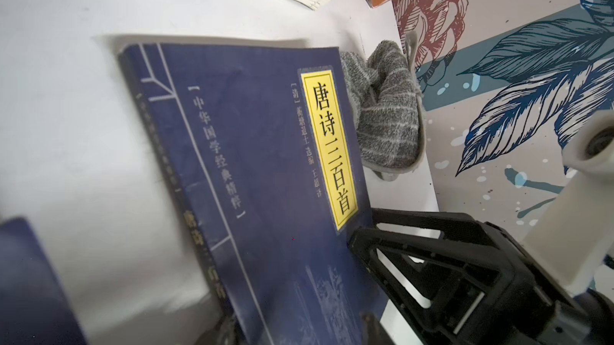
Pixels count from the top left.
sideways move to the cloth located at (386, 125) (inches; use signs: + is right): 2.9
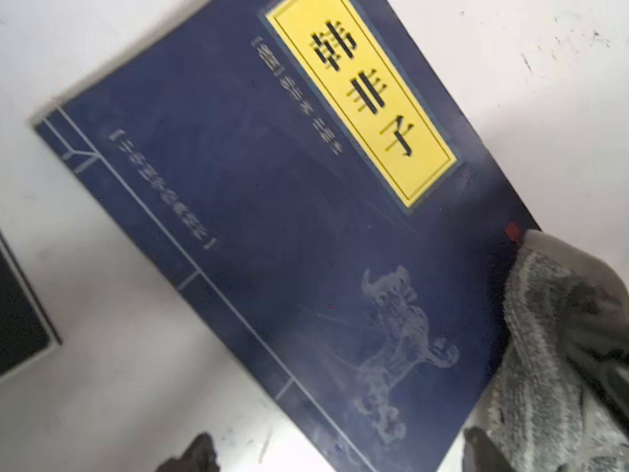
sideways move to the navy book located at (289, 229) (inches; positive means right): -0.7
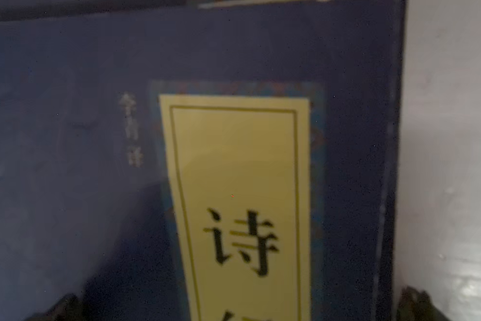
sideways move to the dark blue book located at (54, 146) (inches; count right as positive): -2.0
